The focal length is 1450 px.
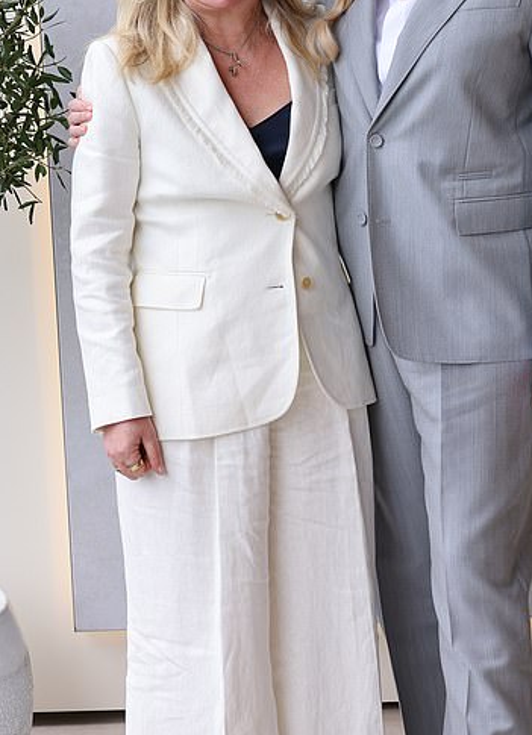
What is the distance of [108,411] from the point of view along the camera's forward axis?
241cm

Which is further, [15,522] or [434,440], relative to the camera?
[15,522]

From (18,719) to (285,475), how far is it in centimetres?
89

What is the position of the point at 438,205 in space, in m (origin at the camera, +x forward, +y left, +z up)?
(2.39, -0.29, 0.27)

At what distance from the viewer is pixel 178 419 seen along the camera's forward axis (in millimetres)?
2419

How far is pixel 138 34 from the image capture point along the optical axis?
2.42 meters

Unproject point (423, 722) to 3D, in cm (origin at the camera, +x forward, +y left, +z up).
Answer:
(281, -30, -69)

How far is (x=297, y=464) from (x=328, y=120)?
59 cm

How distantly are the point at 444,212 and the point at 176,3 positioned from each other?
571 millimetres

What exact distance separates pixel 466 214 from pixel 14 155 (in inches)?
36.3

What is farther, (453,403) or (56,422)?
(56,422)

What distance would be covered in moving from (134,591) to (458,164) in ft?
2.99

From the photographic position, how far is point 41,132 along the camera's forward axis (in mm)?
2812

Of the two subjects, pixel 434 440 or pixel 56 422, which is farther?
pixel 56 422

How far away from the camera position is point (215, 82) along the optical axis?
2.38m

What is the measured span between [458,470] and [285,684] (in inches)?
19.3

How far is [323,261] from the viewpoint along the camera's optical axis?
2.47 m

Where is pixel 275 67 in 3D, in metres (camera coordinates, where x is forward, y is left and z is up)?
(2.49, -0.02, 0.51)

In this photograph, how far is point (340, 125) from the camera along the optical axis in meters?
2.52

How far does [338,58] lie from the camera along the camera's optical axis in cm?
251

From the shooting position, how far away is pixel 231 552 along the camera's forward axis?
2449 mm
